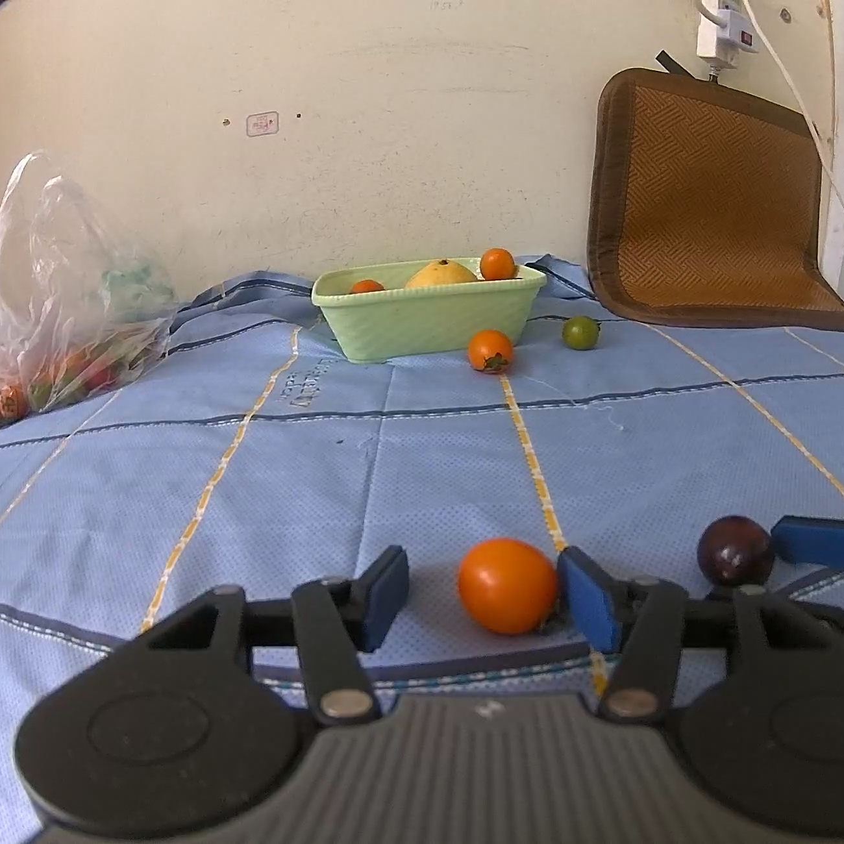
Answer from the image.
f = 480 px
In a horizontally flipped copy of this image, which side of the plum would the orange tomato at pixel (x=490, y=350) be on, right or left? right
If you scatter-plot the objects' pixel coordinates on matplotlib's default y-up axes without inverting them, which of the orange tomato at pixel (x=490, y=350) or the plum is plotted lower? the orange tomato
If they were matching objects, which would take up more pixels in this wrist-camera shot, the plum or the orange tomato at pixel (x=490, y=350)? the plum
If a depth cutoff kept only the closer of the plum and the orange tomato at pixel (x=490, y=350), would the plum be cut out? no
Which edge of the image, left or right, should be trimmed inward to remove the orange tomato at pixel (x=490, y=350) while keeping the plum? left
